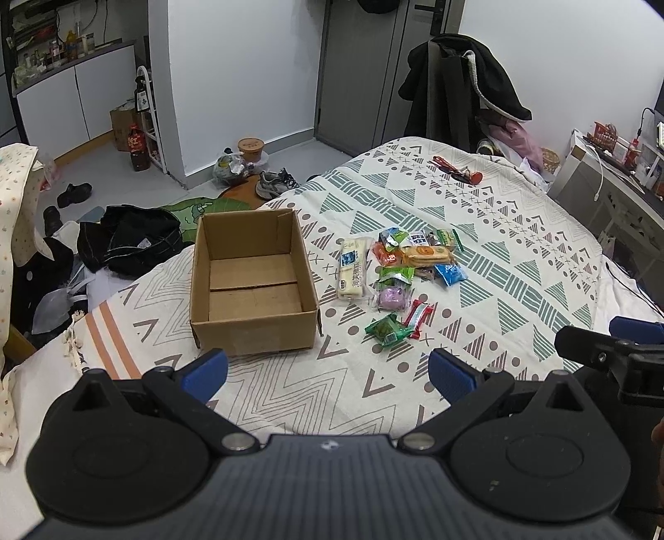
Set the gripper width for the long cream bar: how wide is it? That'd be about 46mm.
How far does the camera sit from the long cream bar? 475mm from the camera.
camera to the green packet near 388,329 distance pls Depth: 411mm.
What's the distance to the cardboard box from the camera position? Close to 476mm.
